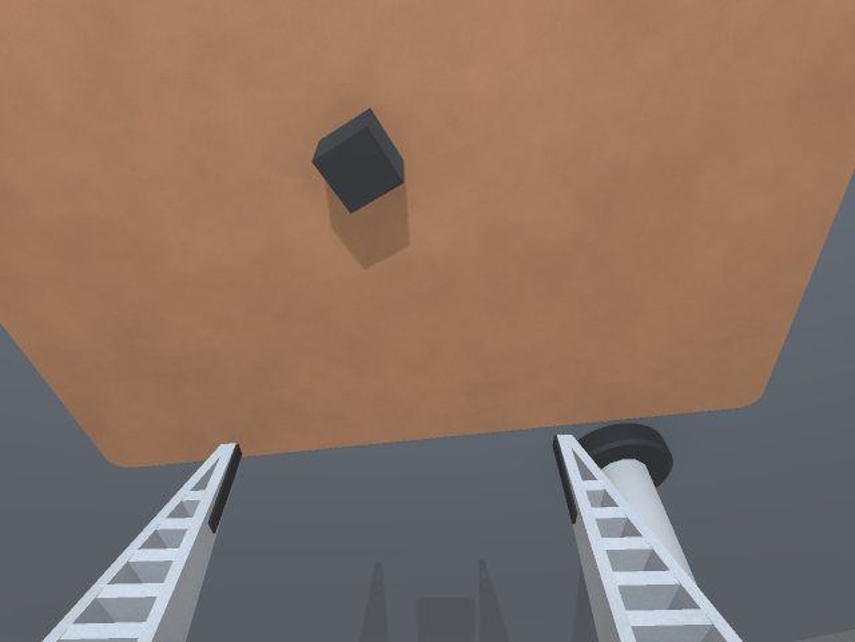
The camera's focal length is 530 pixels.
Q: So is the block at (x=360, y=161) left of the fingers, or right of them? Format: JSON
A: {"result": "left"}
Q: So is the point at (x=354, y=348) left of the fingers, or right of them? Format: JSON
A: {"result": "left"}
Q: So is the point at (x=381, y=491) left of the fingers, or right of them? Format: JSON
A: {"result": "left"}
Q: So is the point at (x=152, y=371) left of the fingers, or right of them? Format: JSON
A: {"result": "left"}
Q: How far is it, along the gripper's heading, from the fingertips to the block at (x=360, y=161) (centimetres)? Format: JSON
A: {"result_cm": 17.6}
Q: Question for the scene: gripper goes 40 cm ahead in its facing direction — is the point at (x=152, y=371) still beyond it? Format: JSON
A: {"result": false}
